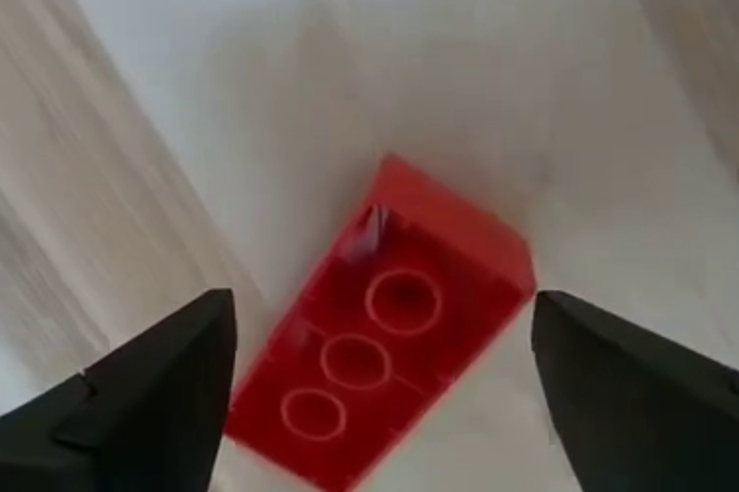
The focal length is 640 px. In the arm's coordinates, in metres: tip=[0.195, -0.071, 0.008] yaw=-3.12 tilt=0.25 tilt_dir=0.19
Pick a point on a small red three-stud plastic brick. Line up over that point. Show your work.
Small red three-stud plastic brick: at (379, 351)
Where the gripper would land: (391, 319)
Offset right in the image ≈ -0.001 m
Offset up in the image ≈ -0.006 m
Image right, in the arm's axes = (cos(yaw), sin(yaw)) = (cos(-3.12), sin(-3.12)) = (-1.000, -0.022)
Image up, in the arm's axes = (-sin(yaw), cos(yaw)) = (0.022, -1.000)
Move = offset right * image right + offset up * image up = -0.001 * (-1.000, -0.022) + (-0.006) * (0.022, -1.000) = (0.001, 0.006) m
New position = tip + move = (0.195, -0.071) + (0.001, 0.006) = (0.196, -0.065) m
Length of the move = sqrt(0.001^2 + 0.006^2) = 0.006 m
Already lined up (within 0.02 m)? 0.006 < 0.02, so yes
